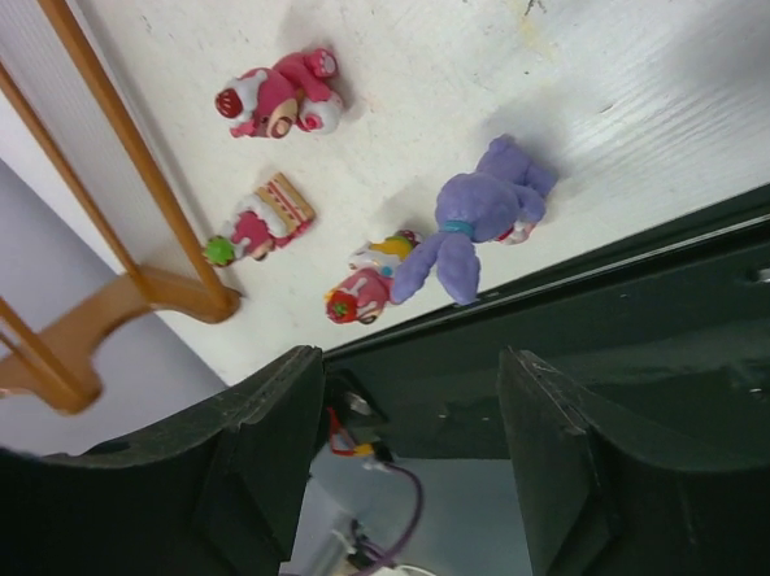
Input: Are my fingertips within 30 millimeters of the purple bunny toy seen at [481, 205]? True or false?
Output: false
